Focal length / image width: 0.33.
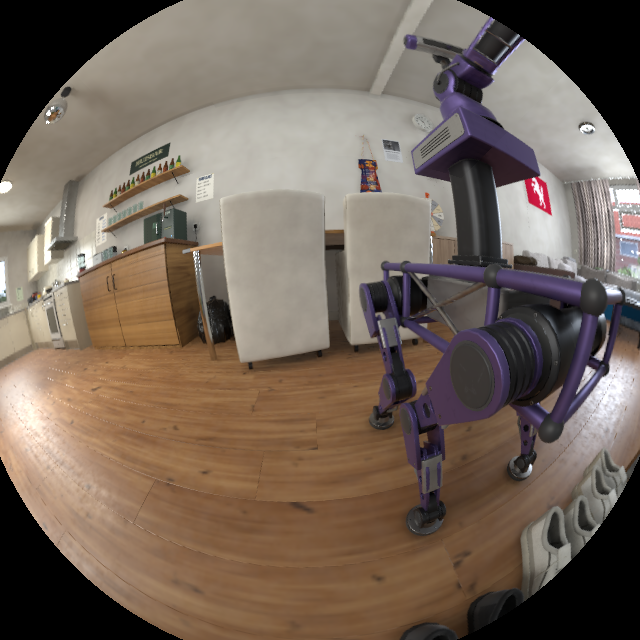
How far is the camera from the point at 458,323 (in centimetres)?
36.4

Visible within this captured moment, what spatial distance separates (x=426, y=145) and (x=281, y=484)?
37.54 inches

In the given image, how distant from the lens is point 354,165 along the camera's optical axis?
167.8 centimetres

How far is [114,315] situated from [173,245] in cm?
100.1

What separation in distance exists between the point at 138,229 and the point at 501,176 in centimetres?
303.5

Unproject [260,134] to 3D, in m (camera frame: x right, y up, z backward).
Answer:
(-0.620, 1.933, -1.517)

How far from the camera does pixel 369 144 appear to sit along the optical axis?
160.9cm

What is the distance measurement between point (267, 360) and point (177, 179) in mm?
2212

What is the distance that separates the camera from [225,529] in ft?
0.951

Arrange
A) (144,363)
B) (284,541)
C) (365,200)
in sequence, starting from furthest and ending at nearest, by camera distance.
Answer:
(144,363)
(365,200)
(284,541)

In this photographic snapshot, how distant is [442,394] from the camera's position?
21.6 cm

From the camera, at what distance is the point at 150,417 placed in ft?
2.185

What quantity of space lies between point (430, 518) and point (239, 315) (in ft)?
3.536

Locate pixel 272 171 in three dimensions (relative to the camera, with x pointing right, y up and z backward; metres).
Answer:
(-0.464, 1.450, -1.656)

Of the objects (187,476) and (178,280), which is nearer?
(187,476)

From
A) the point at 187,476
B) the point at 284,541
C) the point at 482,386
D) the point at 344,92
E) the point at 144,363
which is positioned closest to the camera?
the point at 482,386

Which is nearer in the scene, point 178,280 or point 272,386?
point 272,386

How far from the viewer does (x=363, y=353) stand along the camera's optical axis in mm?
1282

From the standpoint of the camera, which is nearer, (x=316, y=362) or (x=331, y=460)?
(x=331, y=460)

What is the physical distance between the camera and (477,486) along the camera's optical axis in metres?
0.327

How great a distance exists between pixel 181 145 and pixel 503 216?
4.178 m

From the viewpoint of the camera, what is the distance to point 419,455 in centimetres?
30.8

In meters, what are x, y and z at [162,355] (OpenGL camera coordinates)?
(-1.291, -0.291, -1.365)
